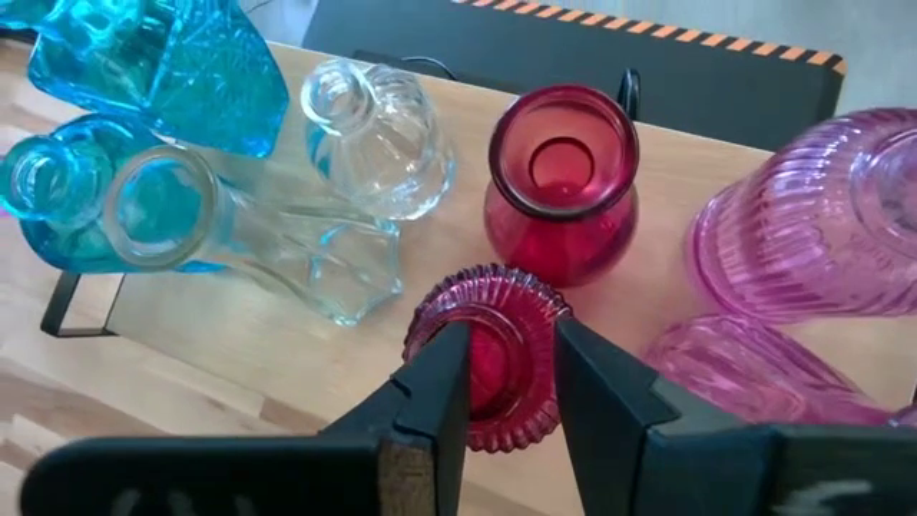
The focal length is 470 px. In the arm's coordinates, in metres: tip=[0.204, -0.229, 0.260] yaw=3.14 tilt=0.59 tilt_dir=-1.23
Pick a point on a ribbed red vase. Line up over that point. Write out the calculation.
Ribbed red vase: pixel (487, 356)
Where the gripper would land: (512, 336)
Offset right in the picture: about -0.006 m
Offset up in the picture: about -0.005 m
Picture right, in the arm's axes = (cos(yaw), sin(yaw)) = (cos(3.14), sin(3.14)) = (-1.000, 0.002)
Picture up, in the arm's axes = (-sin(yaw), cos(yaw)) = (-0.002, -1.000)
Move = offset right * picture right + offset up * picture up = -0.006 * (-1.000, 0.002) + (-0.005) * (-0.002, -1.000) = (0.006, 0.005) m
Target = tip + move = (0.204, -0.229) + (0.006, 0.005) = (0.210, -0.224) m
Length of the move = sqrt(0.006^2 + 0.005^2) = 0.008 m
Lined up already (within 0.02 m)? 0.008 < 0.02, so yes
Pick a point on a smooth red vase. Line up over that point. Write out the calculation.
Smooth red vase: pixel (559, 187)
Where the gripper would land: (512, 336)
Offset right in the picture: about 0.011 m
Offset up in the picture: about 0.046 m
Picture right, in the arm's axes = (cos(yaw), sin(yaw)) = (cos(3.14), sin(3.14)) = (-1.000, 0.002)
Picture up, in the arm's axes = (-sin(yaw), cos(yaw)) = (-0.002, -1.000)
Move = offset right * picture right + offset up * picture up = 0.011 * (-1.000, 0.002) + 0.046 * (-0.002, -1.000) = (-0.011, -0.046) m
Target = tip + move = (0.204, -0.229) + (-0.011, -0.046) = (0.193, -0.275) m
Length of the move = sqrt((-0.011)^2 + (-0.046)^2) = 0.047 m
Lined up already (within 0.02 m)? 0.047 >= 0.02, so no
